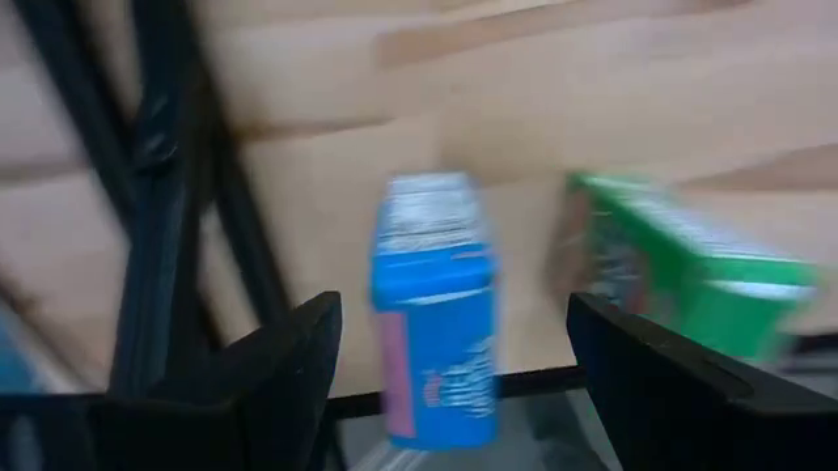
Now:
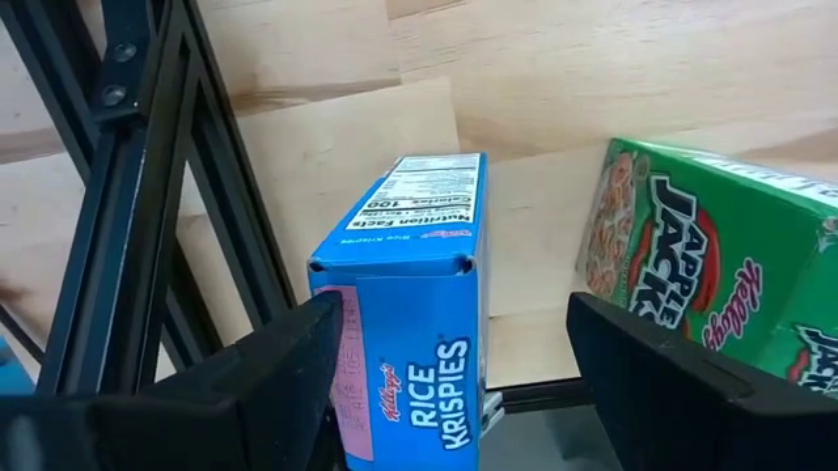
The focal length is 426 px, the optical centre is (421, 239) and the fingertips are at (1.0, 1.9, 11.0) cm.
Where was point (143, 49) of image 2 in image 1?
[174, 97]
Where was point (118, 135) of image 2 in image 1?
[155, 176]
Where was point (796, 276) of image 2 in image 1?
[691, 303]
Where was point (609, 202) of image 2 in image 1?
[566, 227]
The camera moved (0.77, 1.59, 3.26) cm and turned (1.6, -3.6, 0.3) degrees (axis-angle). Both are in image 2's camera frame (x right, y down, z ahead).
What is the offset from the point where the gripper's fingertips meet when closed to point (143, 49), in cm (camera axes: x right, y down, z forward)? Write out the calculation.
Match in image 1: (174, 97)
Lens distortion: small
With the camera's turn undone = (174, 97) rotated by (-1.6, 3.6, -0.3) degrees = (210, 116)
Shift in x = 210 - 143 = 67 px
Pixels from centre = 210 - 421 = -211 px
Depth = (focal length · move right - pixels from centre · move ahead) / shift = (426 · 0.77 - (-211) · 3.26) / 67 = (328.02 - (-687.86)) / 67 = 1015.88 / 67 = 15.2 cm
Right of the camera ≈ -10.1 cm
Down from the camera ≈ -6.9 cm
Offset = (right, down, depth) - fingertips = (-10.1, -6.9, 15.2) - (1.0, 1.9, 11.0) = (-11.1, -8.8, 4.2) cm
Would the fingertips close on that exact spot? no
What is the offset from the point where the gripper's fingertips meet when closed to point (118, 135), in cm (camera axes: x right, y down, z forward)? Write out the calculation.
Match in image 1: (155, 176)
Lens distortion: small
With the camera's turn undone = (155, 176) rotated by (-1.6, 3.6, -0.3) degrees = (191, 191)
Shift in x = 191 - 118 = 73 px
Pixels from centre = 191 - 421 = -230 px
Depth = (focal length · move right - pixels from centre · move ahead) / shift = (426 · 0.77 - (-230) · 3.26) / 73 = (328.02 - (-749.8)) / 73 = 1077.82 / 73 = 14.8 cm
Right of the camera ≈ -10.7 cm
Down from the camera ≈ -3.7 cm
Offset = (right, down, depth) - fingertips = (-10.7, -3.7, 14.8) - (1.0, 1.9, 11.0) = (-11.7, -5.6, 3.8) cm
Would the fingertips close on that exact spot? no
